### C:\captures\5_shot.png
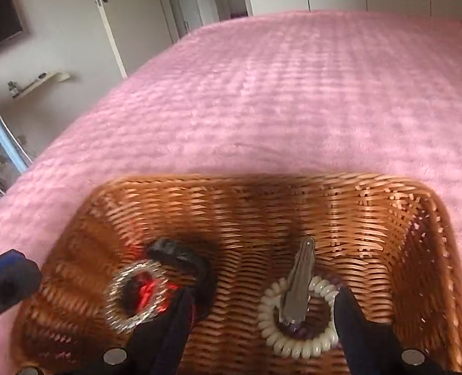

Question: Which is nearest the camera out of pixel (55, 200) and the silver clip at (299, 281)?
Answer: silver clip at (299, 281)

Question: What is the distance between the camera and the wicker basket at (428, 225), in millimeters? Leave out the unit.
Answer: 170

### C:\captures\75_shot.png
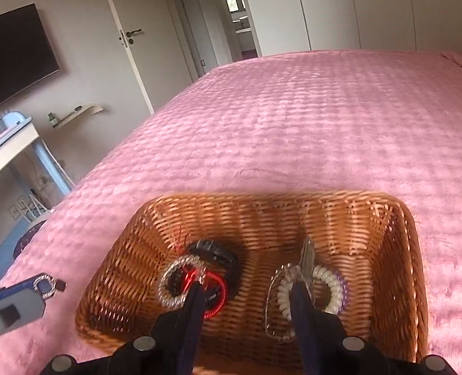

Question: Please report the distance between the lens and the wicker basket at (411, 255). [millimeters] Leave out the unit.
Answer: 178

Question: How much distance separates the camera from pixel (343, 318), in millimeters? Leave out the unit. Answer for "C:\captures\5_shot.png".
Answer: 98

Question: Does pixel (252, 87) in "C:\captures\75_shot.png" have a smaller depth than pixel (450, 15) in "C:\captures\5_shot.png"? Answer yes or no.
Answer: Yes.

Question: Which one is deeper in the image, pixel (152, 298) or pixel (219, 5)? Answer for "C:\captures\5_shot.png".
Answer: pixel (219, 5)

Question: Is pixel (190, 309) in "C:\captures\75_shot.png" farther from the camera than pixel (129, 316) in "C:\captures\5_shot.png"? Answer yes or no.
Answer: No.

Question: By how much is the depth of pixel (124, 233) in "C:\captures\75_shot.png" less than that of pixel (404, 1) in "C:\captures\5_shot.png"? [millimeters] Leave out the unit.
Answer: 1149

